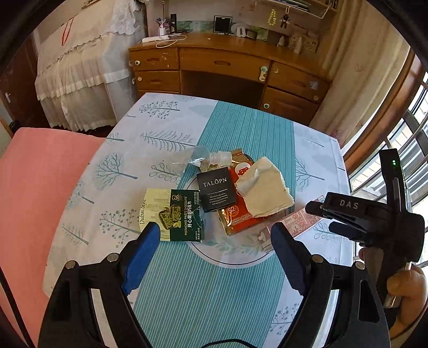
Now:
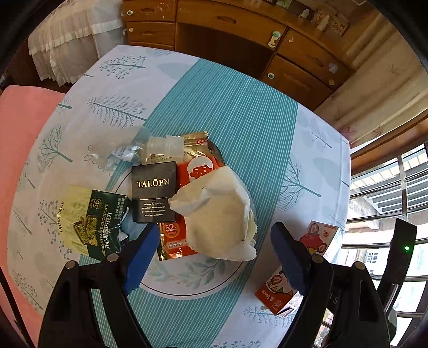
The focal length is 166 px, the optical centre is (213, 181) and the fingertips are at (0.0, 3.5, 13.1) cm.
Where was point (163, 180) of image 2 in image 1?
[221, 179]
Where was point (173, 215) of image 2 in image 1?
[235, 197]
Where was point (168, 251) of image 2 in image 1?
[232, 227]
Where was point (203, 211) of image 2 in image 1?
[257, 185]
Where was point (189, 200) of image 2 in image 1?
[248, 178]
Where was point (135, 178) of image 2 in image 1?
[201, 181]
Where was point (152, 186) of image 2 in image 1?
[214, 184]
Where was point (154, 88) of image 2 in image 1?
[194, 124]
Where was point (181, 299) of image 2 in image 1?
[246, 267]
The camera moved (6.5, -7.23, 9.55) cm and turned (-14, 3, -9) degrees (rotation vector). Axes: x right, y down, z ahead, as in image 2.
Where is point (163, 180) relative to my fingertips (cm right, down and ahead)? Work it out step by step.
Same point in image 1: (221, 179)
Lens distortion: small
Without the rotation = (221, 179) rotated by (14, -3, 9) degrees = (216, 138)
Shift in x = 216 - 163 = 53 px
Pixels from centre = 216 - 213 = 3 px
Depth = (focal length * move right - pixels from centre * move ahead) / shift = (166 * 6.5 - 3 * 9.55) / 53 = (1079 - 28.65) / 53 = 1050.35 / 53 = 19.8 cm
Right of the camera: about -6.2 cm
Down from the camera: about -0.1 cm
Offset = (right, down, depth) - fingertips = (-6.2, -0.1, 19.8) - (0.0, 3.5, 13.1) = (-6.2, -3.6, 6.7) cm
Would closing now pinch that exact spot? no
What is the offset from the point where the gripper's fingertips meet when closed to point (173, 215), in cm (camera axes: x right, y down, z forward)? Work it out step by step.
Same point in image 1: (235, 197)
Lens distortion: small
Without the rotation = (235, 197) rotated by (14, -3, 9) degrees = (227, 159)
Shift in y = 159 - 215 = -56 px
Pixels from centre = 159 - 181 = -22 px
Depth = (focal length * move down - pixels from centre * move ahead) / shift = (166 * (-7.23) - (-22) * 9.55) / (-56) = (-1200.18 - (-210.1)) / (-56) = -990.08 / (-56) = 17.7 cm
Right of the camera: about -4.4 cm
Down from the camera: about 3.8 cm
Offset = (right, down, depth) - fingertips = (-4.4, 3.8, 17.7) - (0.0, 3.5, 13.1) = (-4.4, 0.3, 4.6) cm
Would closing now pinch that exact spot? no
